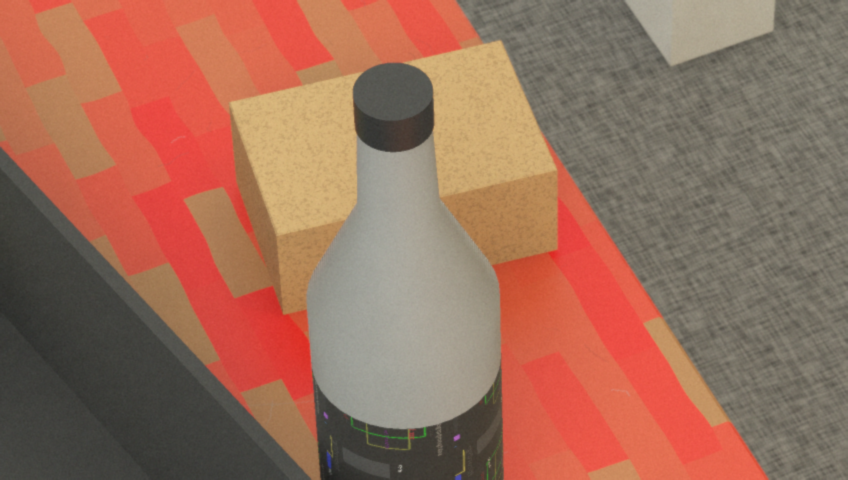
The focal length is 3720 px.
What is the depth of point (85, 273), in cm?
157.3
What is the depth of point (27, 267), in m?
1.636
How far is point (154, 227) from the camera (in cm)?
173.9
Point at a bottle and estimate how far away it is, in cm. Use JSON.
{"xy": [404, 310], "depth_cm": 142.3}
